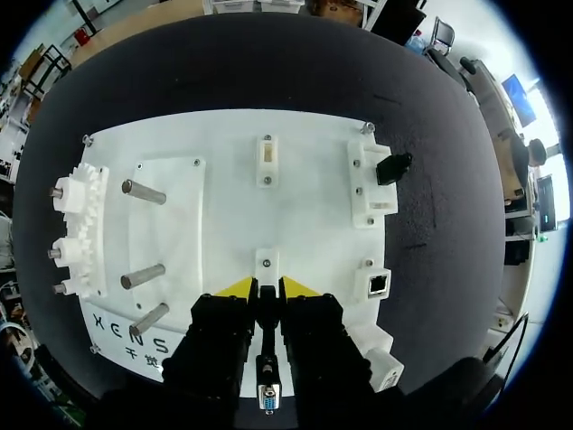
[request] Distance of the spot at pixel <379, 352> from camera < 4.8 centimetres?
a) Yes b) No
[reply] b
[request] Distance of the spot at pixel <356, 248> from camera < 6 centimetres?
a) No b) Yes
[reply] a
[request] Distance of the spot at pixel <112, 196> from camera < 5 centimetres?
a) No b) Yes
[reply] a
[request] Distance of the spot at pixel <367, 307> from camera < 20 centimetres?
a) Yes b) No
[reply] a
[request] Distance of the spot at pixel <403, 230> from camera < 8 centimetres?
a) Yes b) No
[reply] b
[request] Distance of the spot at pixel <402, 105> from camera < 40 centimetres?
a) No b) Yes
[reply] b
